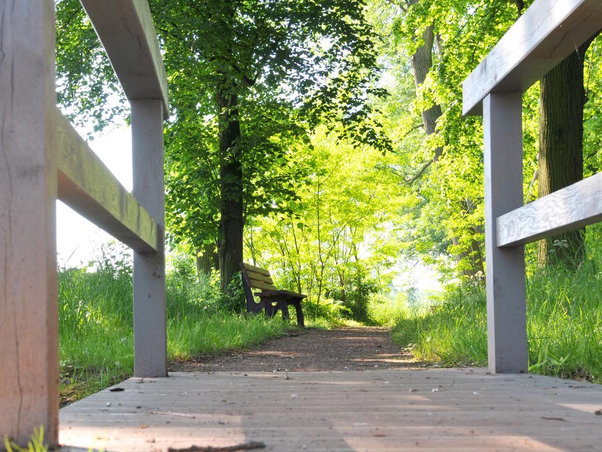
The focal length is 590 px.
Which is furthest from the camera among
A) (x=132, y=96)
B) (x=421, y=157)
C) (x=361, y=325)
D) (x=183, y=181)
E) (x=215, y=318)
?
(x=361, y=325)

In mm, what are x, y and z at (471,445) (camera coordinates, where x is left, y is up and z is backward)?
(-342, -441, -1198)

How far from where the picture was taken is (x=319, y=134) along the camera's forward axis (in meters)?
15.8

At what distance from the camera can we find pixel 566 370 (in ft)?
9.55

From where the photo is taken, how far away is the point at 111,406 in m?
1.70

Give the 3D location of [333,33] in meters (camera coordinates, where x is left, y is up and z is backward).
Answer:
(-0.53, 3.16, -9.74)

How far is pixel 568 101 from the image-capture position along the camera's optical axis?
22.6 feet

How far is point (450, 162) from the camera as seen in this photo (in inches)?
467

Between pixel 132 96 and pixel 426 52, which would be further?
pixel 426 52

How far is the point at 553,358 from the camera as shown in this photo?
117 inches

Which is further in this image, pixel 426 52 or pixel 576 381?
pixel 426 52

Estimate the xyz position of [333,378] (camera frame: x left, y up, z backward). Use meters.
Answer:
(-0.14, -0.64, -2.49)

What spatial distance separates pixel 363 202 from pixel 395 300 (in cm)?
665

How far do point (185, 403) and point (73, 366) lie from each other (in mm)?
1747

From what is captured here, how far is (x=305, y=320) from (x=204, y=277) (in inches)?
159

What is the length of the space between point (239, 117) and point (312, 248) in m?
6.78

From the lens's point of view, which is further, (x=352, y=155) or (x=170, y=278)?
(x=352, y=155)

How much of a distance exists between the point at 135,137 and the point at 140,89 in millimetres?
220

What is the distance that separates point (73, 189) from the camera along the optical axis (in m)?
1.28

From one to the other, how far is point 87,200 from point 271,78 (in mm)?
7914

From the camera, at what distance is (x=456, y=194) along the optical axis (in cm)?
1197

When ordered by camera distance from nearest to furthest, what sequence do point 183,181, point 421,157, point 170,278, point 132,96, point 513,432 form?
1. point 513,432
2. point 132,96
3. point 170,278
4. point 183,181
5. point 421,157

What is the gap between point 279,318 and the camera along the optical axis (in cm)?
918
